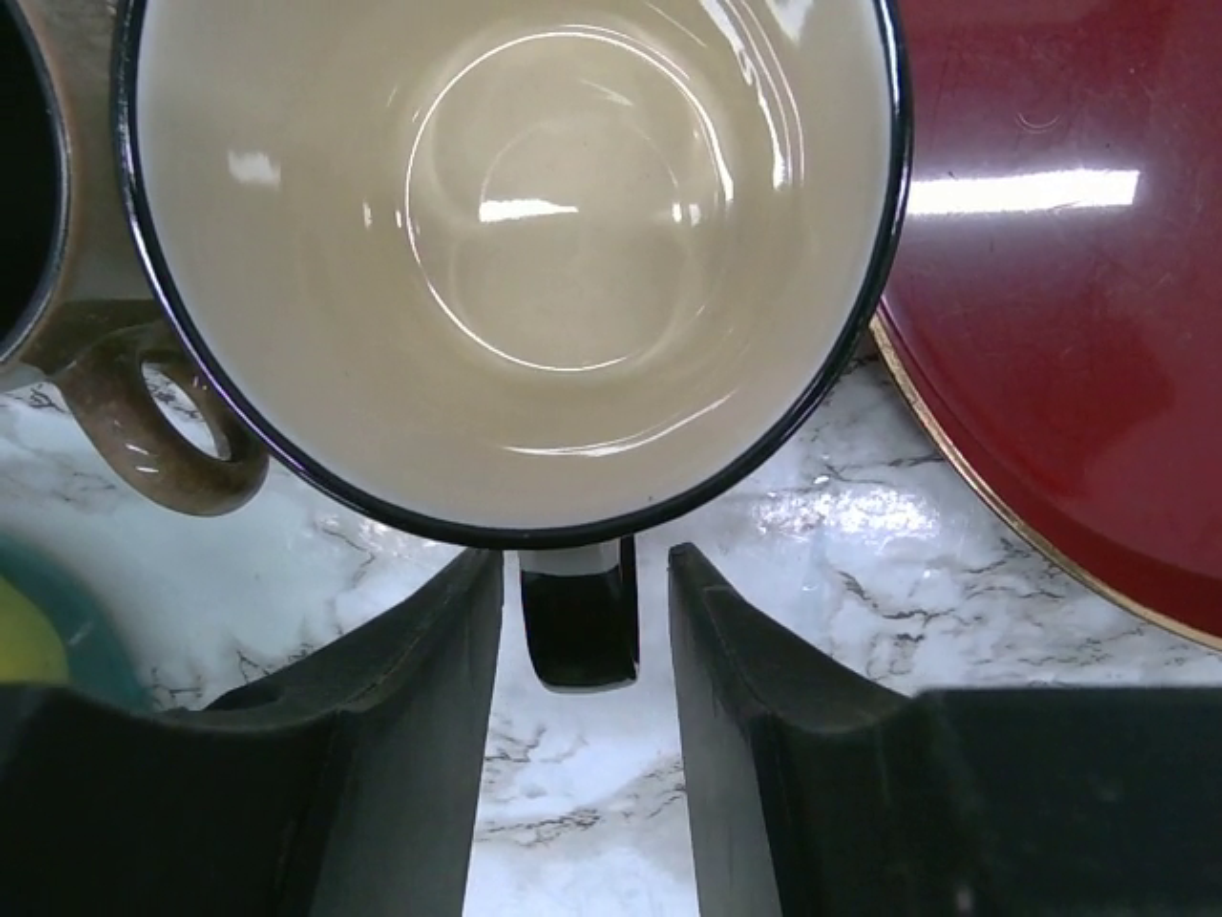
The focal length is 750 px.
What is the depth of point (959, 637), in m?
0.19
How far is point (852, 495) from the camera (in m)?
0.18
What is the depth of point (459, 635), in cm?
10.8
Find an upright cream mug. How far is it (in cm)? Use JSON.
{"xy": [514, 247], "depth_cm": 16.2}
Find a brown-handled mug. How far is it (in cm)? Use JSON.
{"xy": [163, 421], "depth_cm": 10.5}
